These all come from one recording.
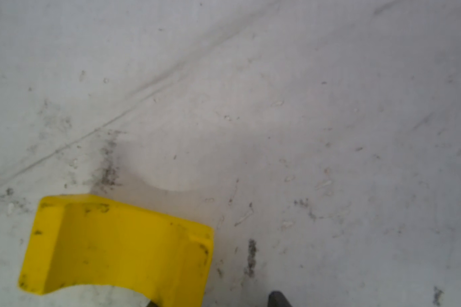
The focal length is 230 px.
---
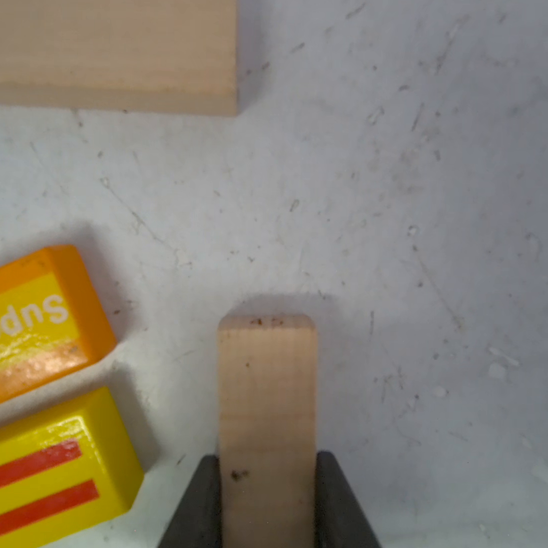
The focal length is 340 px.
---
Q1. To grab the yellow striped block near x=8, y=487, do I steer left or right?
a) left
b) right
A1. a) left

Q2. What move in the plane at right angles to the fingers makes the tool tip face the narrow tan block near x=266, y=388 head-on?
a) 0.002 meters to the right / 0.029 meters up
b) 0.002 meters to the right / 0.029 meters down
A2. a) 0.002 meters to the right / 0.029 meters up

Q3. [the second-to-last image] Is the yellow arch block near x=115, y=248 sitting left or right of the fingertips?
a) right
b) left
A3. b) left

